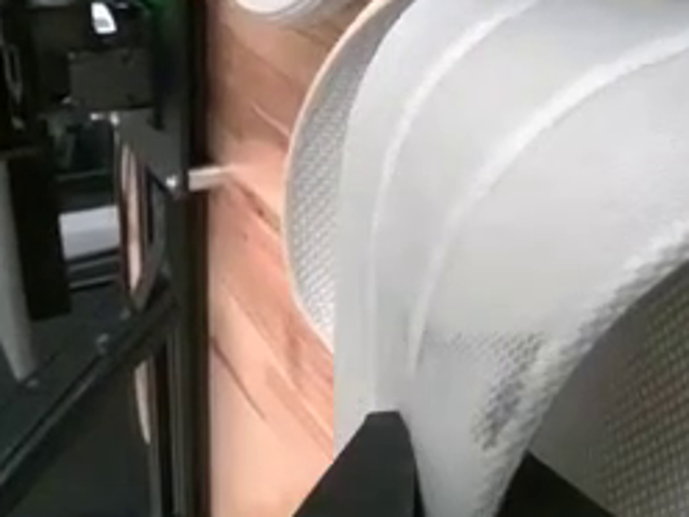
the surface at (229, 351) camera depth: 20.7 inches
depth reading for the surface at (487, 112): 4.0 inches
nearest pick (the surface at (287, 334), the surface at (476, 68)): the surface at (476, 68)
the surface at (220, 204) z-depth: 19.6 inches
